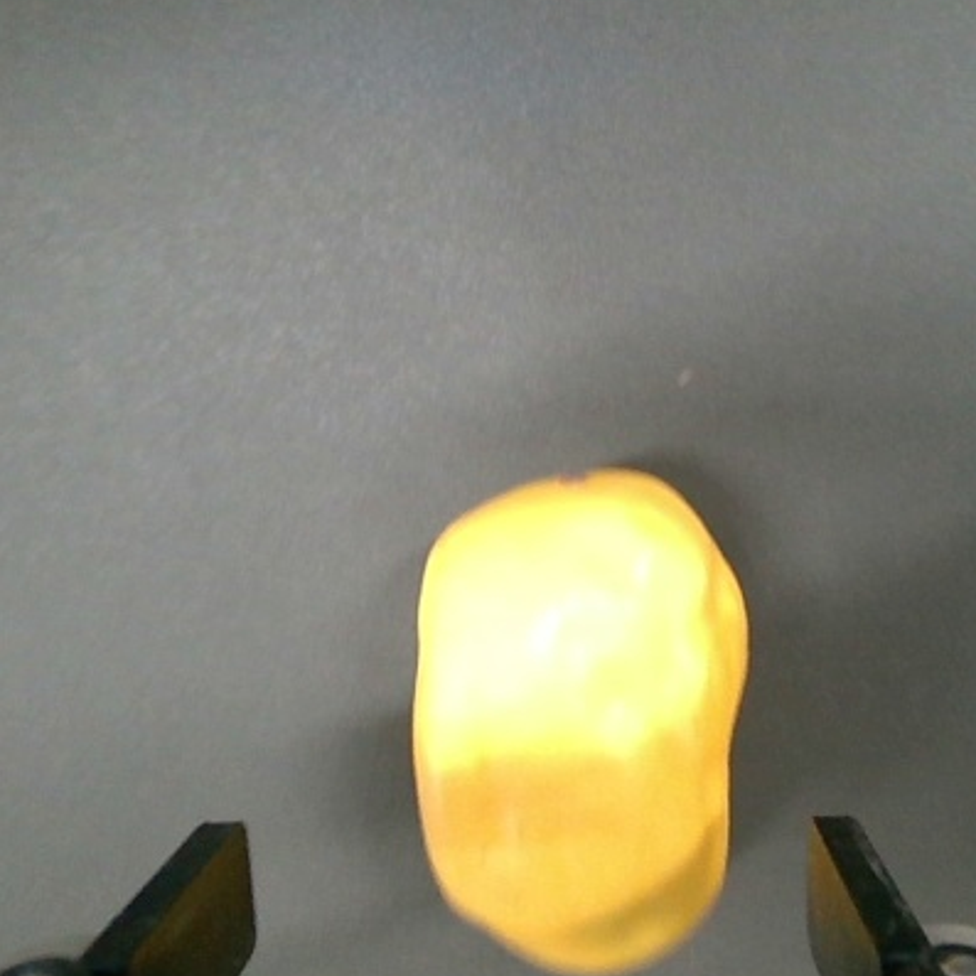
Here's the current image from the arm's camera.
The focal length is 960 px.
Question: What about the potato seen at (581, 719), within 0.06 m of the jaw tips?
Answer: Yep.

